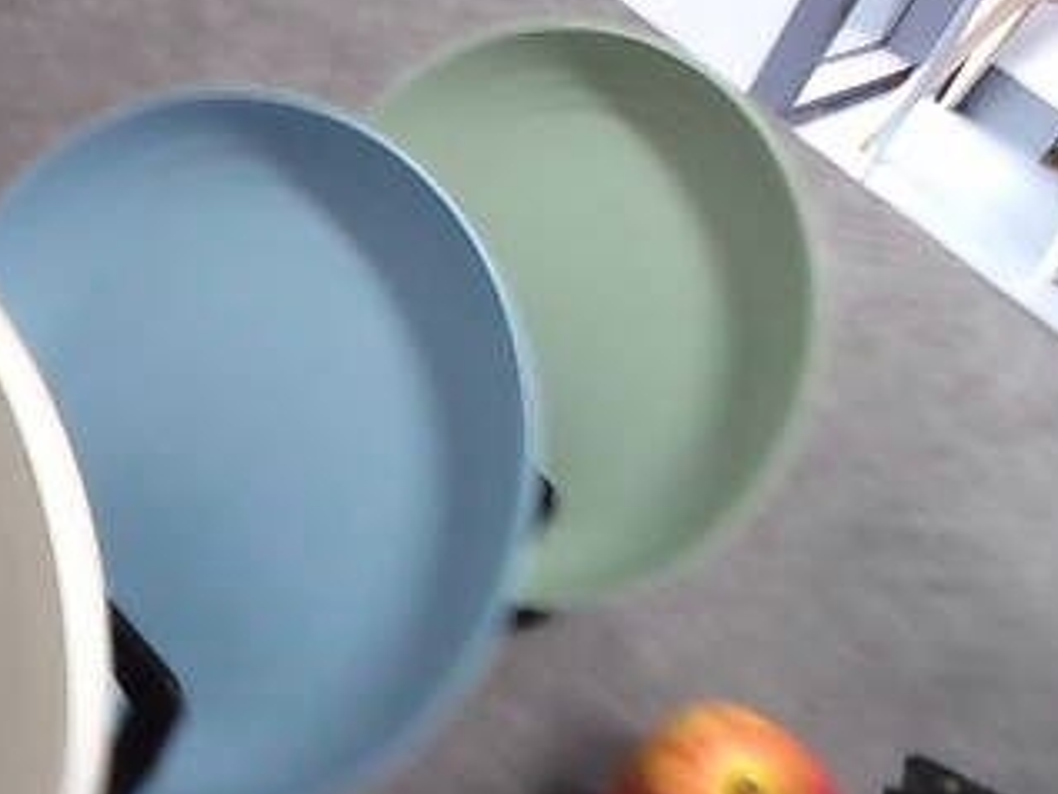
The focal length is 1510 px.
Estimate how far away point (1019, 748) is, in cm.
62.1
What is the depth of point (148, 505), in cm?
45.2
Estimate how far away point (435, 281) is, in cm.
41.3
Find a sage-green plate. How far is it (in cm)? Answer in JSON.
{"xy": [629, 191], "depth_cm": 53.8}
